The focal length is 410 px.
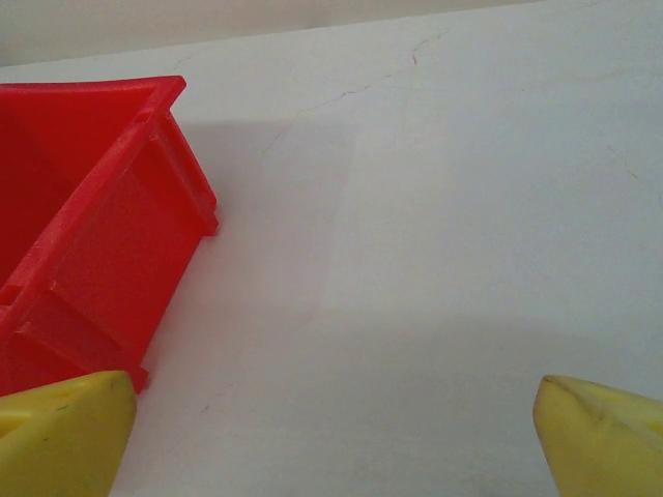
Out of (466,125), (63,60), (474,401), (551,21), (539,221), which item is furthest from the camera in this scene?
(63,60)

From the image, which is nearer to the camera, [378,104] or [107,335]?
[107,335]

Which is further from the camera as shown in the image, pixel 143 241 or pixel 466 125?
pixel 466 125

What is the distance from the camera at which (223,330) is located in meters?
0.19

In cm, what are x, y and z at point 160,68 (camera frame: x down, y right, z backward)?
(-16.8, -15.8, -37.7)

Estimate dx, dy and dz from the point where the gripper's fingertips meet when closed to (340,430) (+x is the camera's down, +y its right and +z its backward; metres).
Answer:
(0.036, 0.003, -0.061)

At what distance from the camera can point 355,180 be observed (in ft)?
0.79

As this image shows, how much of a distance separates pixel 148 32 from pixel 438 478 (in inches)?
18.76

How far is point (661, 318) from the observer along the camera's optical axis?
16.1cm

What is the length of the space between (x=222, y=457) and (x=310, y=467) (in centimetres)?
3.5

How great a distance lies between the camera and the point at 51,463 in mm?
69

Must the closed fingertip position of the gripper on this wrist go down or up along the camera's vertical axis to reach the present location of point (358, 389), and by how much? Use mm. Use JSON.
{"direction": "down", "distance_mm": 23}

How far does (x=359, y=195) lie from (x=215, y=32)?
0.29 metres

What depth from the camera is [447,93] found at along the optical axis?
0.913 feet

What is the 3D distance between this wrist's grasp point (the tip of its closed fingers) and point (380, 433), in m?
0.07

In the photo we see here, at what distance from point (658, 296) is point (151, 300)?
0.720 feet

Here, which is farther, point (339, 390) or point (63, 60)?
point (63, 60)

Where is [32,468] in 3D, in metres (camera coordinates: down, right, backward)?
(0.035, -0.048, -0.065)

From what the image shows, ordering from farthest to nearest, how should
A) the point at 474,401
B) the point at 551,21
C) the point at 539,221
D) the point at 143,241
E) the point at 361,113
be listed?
the point at 551,21 > the point at 361,113 > the point at 539,221 > the point at 143,241 > the point at 474,401

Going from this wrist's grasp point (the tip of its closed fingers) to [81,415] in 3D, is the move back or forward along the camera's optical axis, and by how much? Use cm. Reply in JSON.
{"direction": "back", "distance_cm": 1.7}

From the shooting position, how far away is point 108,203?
15.4cm

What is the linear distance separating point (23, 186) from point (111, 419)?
0.643 ft

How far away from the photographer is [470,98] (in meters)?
0.27

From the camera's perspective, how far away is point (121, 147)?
0.16 metres

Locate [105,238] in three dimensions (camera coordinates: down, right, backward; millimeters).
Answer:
(-4, -86, -155)

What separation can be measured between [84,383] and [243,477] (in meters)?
0.09

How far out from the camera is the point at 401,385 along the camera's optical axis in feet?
0.53
